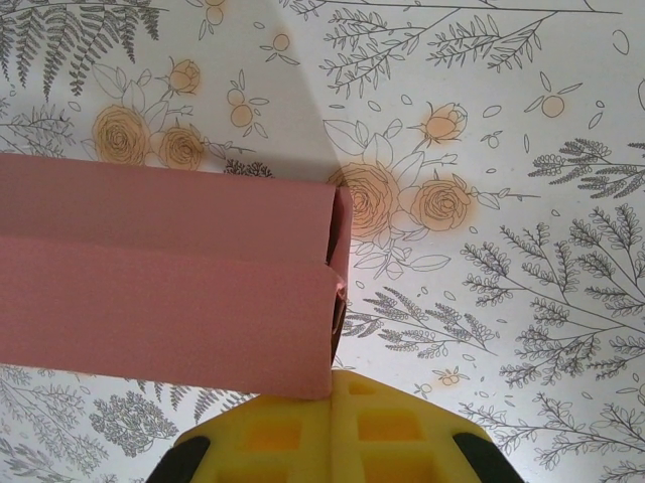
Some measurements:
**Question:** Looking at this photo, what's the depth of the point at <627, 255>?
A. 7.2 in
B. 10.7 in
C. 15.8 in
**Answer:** A. 7.2 in

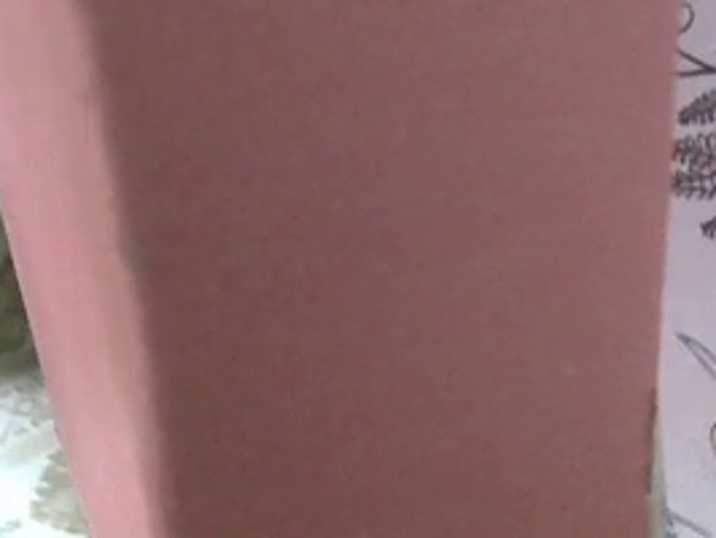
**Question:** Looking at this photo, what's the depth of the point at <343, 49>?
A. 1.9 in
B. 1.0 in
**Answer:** A. 1.9 in

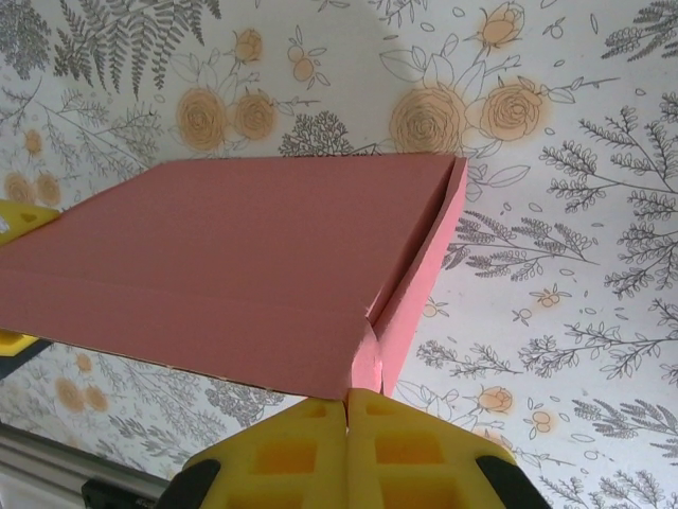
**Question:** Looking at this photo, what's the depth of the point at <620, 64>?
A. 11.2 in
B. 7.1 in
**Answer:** B. 7.1 in

